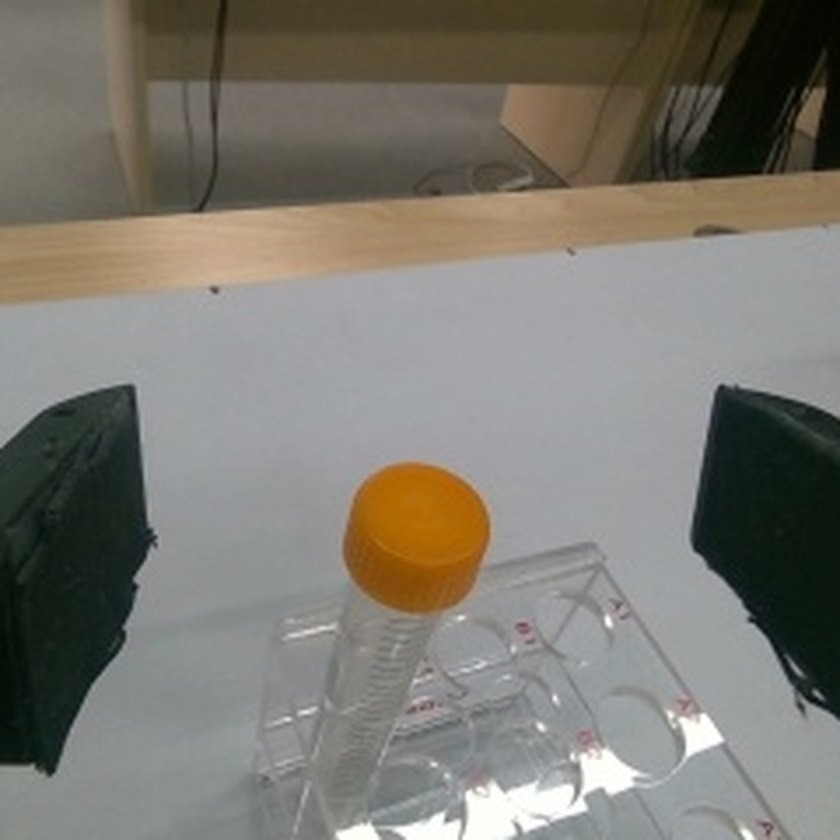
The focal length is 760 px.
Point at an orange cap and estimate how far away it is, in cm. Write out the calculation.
Location: (418, 516)
Edges: (392, 607), (437, 471)
Apparent size = sqrt((437 - 392)**2 + (607 - 471)**2) = 143 px
Physical size ~ 2.2 cm
Depth = focal length * physical size / apparent size = 760 * 2.2 / 143 = 11.7 cm
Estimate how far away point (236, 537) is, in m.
0.25
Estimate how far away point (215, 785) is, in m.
0.20
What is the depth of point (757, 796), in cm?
13.9
